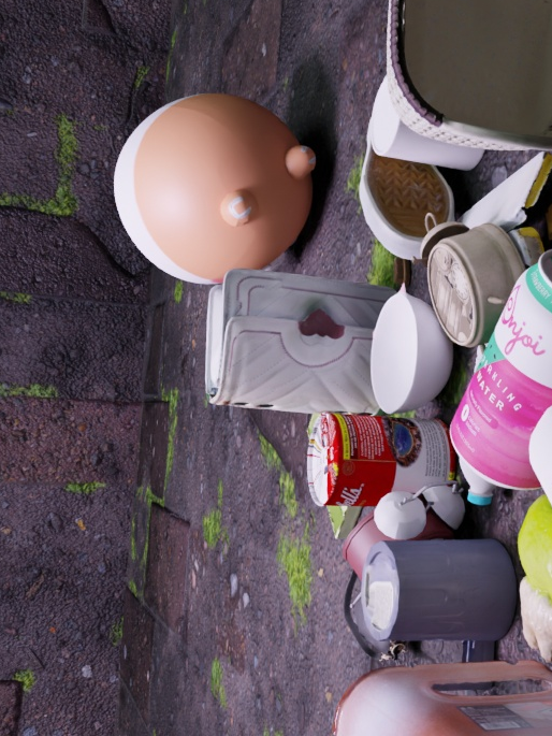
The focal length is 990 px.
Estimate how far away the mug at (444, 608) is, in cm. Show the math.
Edge pixels: (351, 604), (518, 604)
Real size ≈ 13.6 cm
Size in the image = 518 − 351 = 167 px
Distance from the camera = focal length × real size ÷ size in the image = 990 × 13.6 ÷ 167 = 80.6 cm
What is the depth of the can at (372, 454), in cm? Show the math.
Edge pixels: (306, 459), (456, 459)
Real size ≈ 14.0 cm
Size in the image = 456 − 306 = 150 px
Distance from the camera = focal length × real size ÷ size in the image = 990 × 14.0 ÷ 150 = 92.4 cm
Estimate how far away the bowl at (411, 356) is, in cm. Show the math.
Edge pixels: (403, 284), (402, 412)
Real size ≈ 12.3 cm
Size in the image = √((403 − 402)² + (412 − 284)²) = 128 px
Distance from the camera = focal length × real size ÷ size in the image = 990 × 12.3 ÷ 128 = 95.1 cm
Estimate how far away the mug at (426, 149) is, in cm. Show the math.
Edge pixels: (377, 90), (476, 166)
Real size ≈ 11.7 cm
Size in the image = √((476 − 377)² + (166 − 90)²) = 125 px
Distance from the camera = focal length × real size ÷ size in the image = 990 × 11.7 ÷ 125 = 92.7 cm
